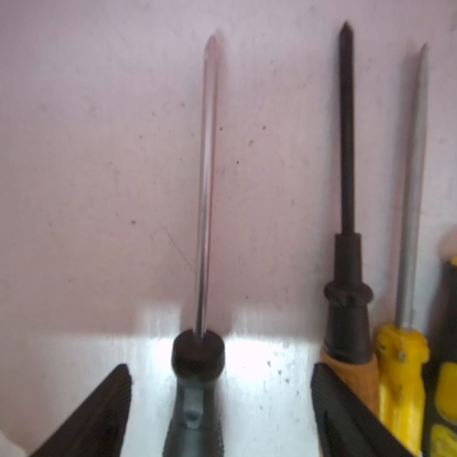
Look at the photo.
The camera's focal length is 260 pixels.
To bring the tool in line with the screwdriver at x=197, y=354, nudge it left.
